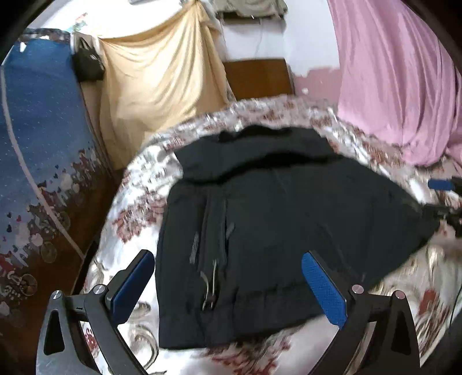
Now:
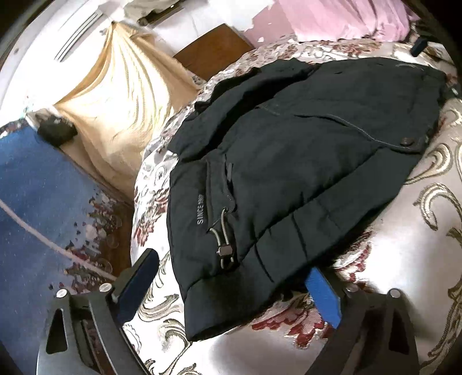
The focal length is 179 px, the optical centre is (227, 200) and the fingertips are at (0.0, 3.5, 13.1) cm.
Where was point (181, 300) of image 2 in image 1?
[156, 314]
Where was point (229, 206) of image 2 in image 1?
[221, 262]
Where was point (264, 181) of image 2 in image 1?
[254, 260]
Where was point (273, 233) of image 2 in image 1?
[249, 303]
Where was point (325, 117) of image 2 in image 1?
[320, 226]
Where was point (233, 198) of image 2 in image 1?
[226, 258]
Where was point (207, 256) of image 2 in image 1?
[193, 293]
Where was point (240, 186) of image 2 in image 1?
[235, 251]
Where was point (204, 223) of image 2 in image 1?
[195, 263]
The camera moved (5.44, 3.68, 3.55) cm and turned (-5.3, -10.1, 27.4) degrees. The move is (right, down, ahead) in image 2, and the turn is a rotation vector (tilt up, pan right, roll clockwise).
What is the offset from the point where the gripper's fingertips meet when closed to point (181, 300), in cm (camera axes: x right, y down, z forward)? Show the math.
Match in image 1: (156, 314)
Lens distortion: large, but it mostly cancels out here
Corrected for the turn = (156, 314) rotated by (5.3, 10.1, -27.4) degrees = (243, 301)
Parallax in x = 243 − 181 = 62 px
Pixels from centre = 243 − 227 = 16 px
Depth = (focal length × move right − pixels from centre × move ahead) ÷ parallax = (179 × 5.44 − 16 × 3.55) ÷ 62 = (973.76 − 56.8) ÷ 62 = 916.96 ÷ 62 = 14.8 cm
Right of the camera ≈ -4.5 cm
Down from the camera ≈ 9.5 cm
Offset = (right, down, depth) − fingertips = (-4.5, 9.5, 14.8) − (0.0, 3.5, 13.1) = (-4.5, 6.0, 1.7) cm
Between the fingers? no
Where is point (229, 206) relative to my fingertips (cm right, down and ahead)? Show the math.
Match in image 1: (221, 262)
Lens distortion: small
Corrected for the turn = (221, 262) rotated by (5.3, 10.1, -27.4) degrees = (277, 234)
Parallax in x = 277 − 229 = 48 px
Pixels from centre = 277 − 227 = 50 px
Depth = (focal length × move right − pixels from centre × move ahead) ÷ parallax = (179 × 5.44 − 50 × 3.55) ÷ 48 = (973.76 − 177.5) ÷ 48 = 796.26 ÷ 48 = 16.6 cm
Right of the camera = (x − centre x) × depth ÷ focal length = (229 − 227) × 16.6 ÷ 179 = 0.2 cm
Down from the camera = (y − centre y) × depth ÷ focal length = (206 − 200) × 16.6 ÷ 179 = 0.6 cm
Offset = (right, down, depth) − fingertips = (0.2, 0.6, 16.6) − (0.0, 3.5, 13.1) = (0.2, -2.9, 3.5) cm
Between the fingers? no
